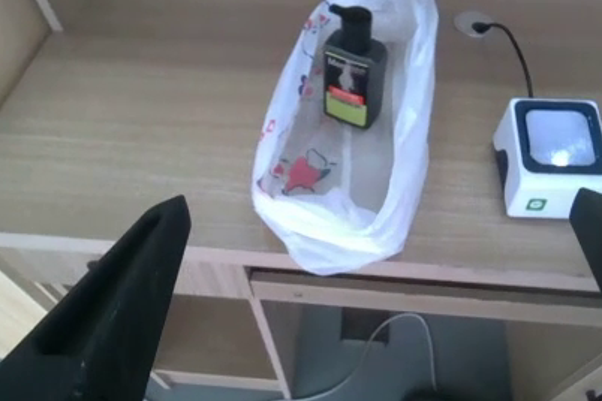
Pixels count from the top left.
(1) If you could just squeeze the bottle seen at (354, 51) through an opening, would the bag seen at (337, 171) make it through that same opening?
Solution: No
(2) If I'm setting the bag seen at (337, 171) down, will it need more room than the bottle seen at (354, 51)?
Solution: Yes
